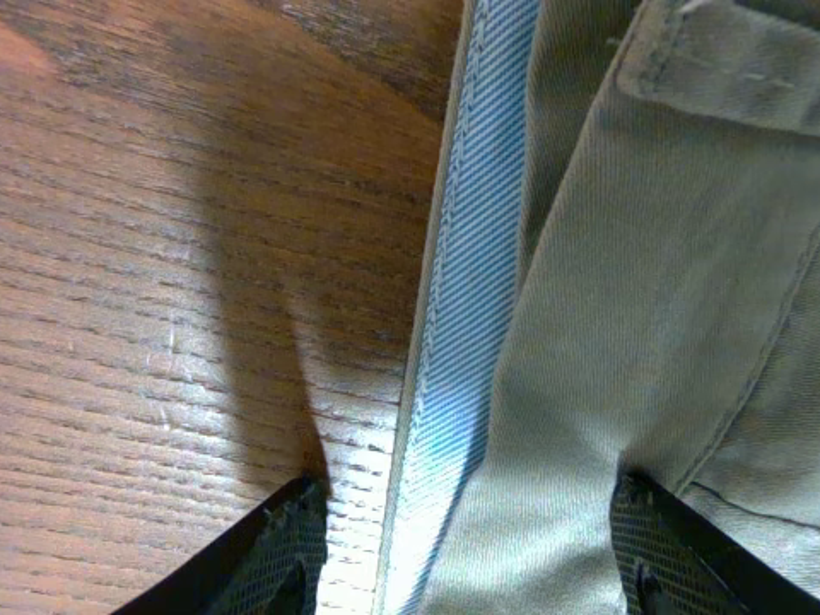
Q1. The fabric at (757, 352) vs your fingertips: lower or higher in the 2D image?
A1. The fabric at (757, 352) is higher in the 2D image.

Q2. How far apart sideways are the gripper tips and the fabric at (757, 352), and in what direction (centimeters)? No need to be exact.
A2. 5cm to the right, roughly.

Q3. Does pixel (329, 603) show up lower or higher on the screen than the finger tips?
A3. In the photo, pixel (329, 603) appears lower than the finger tips.

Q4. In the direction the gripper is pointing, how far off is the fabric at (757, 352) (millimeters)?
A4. It's 9mm.

